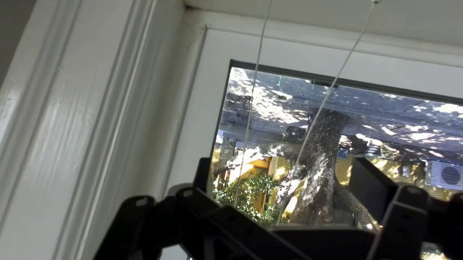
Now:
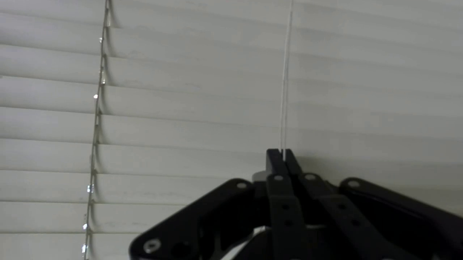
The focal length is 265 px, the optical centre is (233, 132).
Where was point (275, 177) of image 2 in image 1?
on the gripper
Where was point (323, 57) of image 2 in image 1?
out of view
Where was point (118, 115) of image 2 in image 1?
out of view
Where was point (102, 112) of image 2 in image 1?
out of view
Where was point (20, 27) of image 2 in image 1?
out of view
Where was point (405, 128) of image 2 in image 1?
out of view
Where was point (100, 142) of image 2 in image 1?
out of view
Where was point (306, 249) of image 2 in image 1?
on the gripper
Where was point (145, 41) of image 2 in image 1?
out of view
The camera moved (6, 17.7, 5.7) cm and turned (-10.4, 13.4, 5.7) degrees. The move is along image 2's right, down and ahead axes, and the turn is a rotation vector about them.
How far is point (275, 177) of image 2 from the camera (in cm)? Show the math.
In image 1: it moves with the camera, so can't triangulate
Depth by eye ≈ 12.8 cm
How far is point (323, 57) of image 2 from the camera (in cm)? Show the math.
In image 1: out of view, so can't triangulate
Depth by eye ≈ 20.4 cm
